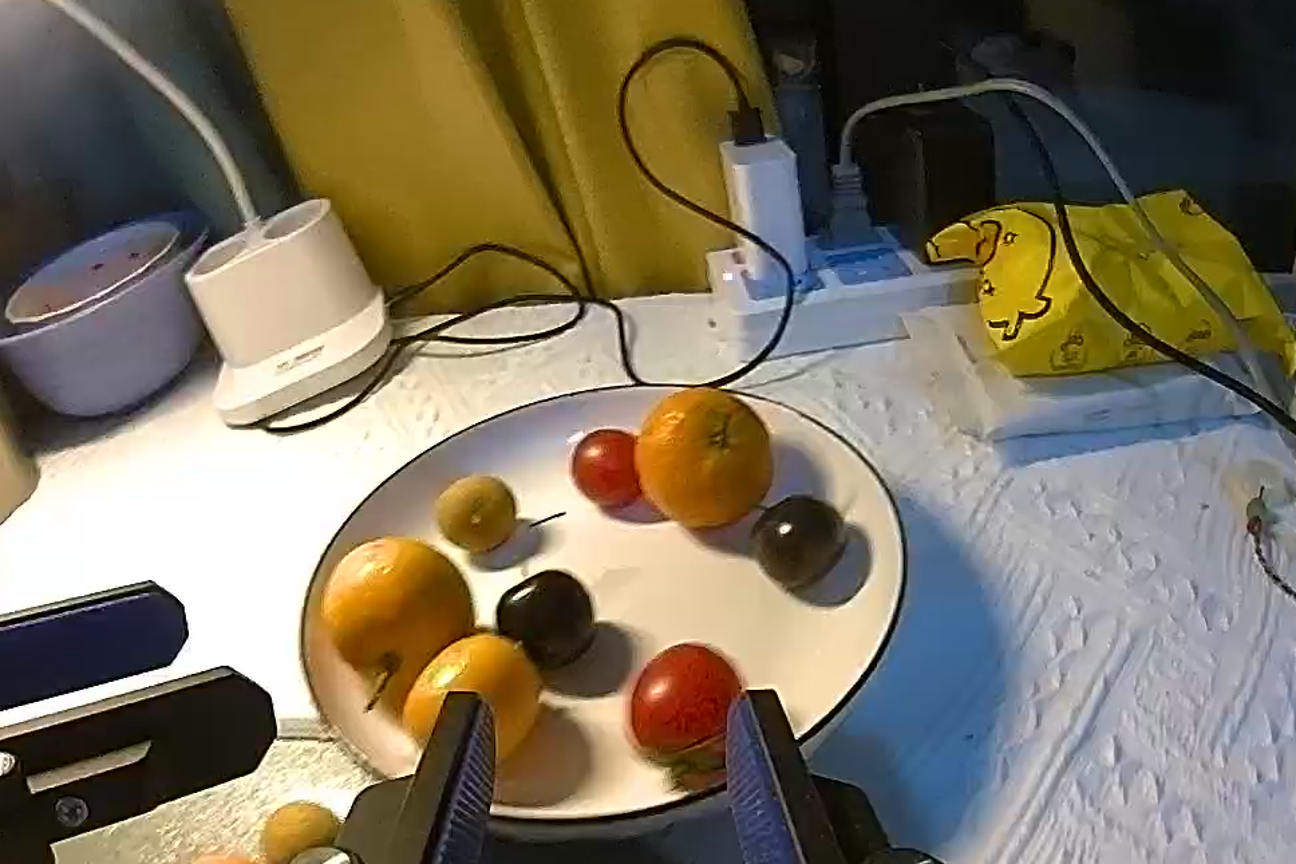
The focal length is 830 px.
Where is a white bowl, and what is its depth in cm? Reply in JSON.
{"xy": [660, 584], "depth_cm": 25.7}
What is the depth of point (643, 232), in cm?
40.7
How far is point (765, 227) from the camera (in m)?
0.344
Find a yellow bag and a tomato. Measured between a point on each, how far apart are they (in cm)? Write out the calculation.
Yellow bag: at (1039, 312), depth ≈ 26.6 cm
Tomato: at (601, 464), depth ≈ 27.7 cm
Gap across the image ≈ 16.8 cm
Depth gap = 27.7 − 26.6 = 1.1 cm
Straight-line distance = √(gap across the image² + depth gap²) = √(16.8² + 1.1²) = 16.8 cm
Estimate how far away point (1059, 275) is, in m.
0.256
